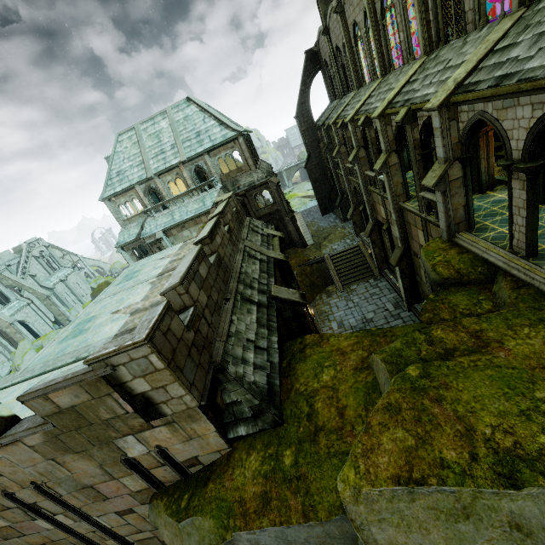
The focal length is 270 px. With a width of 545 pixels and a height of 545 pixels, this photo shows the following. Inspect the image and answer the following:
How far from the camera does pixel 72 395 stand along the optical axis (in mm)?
5582

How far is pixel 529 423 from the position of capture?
342 centimetres

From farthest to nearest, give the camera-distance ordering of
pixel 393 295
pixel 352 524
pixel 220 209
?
1. pixel 393 295
2. pixel 220 209
3. pixel 352 524

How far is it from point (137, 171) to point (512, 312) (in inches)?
1428

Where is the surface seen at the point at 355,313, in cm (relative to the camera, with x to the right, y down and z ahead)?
(719, 358, 2361)

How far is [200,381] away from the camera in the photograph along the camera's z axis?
20.2ft

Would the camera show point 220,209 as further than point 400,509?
Yes

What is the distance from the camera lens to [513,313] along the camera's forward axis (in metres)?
5.06

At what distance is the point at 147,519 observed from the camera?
26.2 ft

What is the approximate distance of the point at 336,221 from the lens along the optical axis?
124ft

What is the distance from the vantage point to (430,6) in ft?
43.4

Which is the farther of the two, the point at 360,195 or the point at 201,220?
the point at 201,220

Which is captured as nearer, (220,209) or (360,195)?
(220,209)

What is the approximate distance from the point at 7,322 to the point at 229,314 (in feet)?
146

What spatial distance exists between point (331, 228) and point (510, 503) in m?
34.7

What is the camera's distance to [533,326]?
4.59 m

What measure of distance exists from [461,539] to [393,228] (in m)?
19.9

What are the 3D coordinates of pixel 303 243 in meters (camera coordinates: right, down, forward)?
(3.81, -3.60, 33.44)

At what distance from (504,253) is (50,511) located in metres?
16.5

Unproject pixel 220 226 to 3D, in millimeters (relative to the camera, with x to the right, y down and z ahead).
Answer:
(-2330, -2027, 12125)

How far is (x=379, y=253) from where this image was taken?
25.5 m

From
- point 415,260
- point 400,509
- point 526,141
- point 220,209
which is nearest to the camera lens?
point 400,509

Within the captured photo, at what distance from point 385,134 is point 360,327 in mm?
13940
